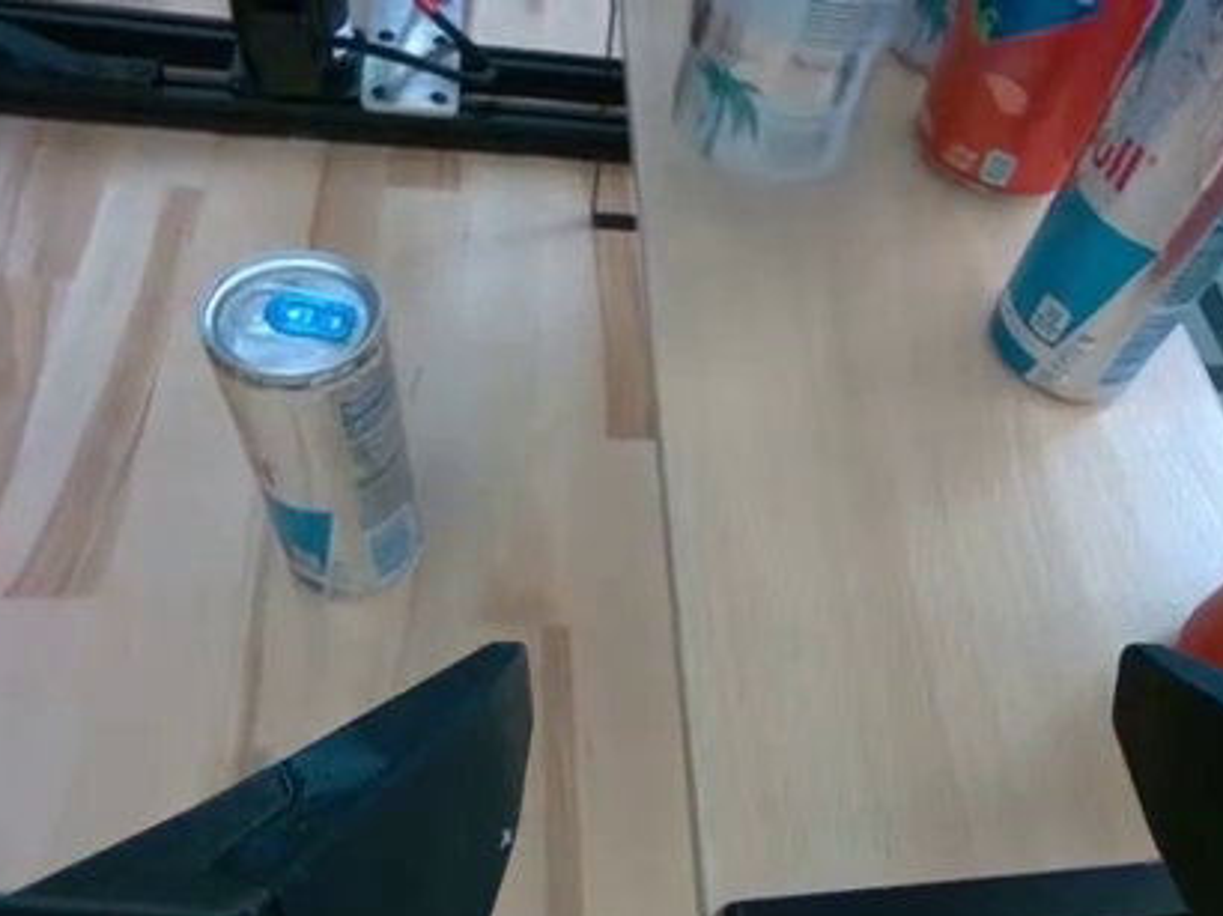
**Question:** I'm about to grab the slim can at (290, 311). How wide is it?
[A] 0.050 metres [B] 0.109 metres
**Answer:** A

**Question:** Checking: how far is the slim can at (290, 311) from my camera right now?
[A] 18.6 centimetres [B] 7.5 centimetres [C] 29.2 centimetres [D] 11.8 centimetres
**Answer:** C

